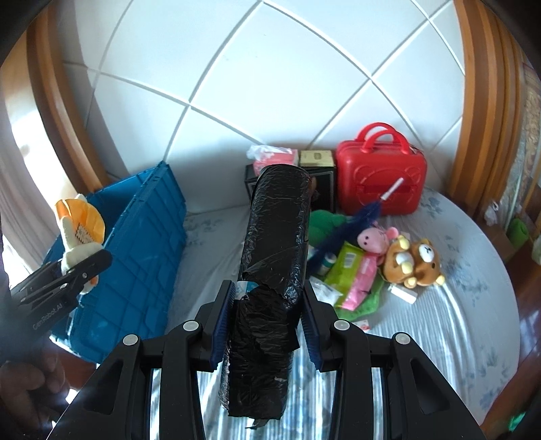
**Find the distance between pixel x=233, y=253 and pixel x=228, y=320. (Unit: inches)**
22.4

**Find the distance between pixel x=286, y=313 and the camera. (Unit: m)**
0.094

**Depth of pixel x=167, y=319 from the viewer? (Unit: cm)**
50.0

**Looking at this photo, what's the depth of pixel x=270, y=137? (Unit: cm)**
64.6

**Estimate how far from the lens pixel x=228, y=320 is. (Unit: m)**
0.093

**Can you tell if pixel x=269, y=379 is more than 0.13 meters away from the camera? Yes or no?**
no

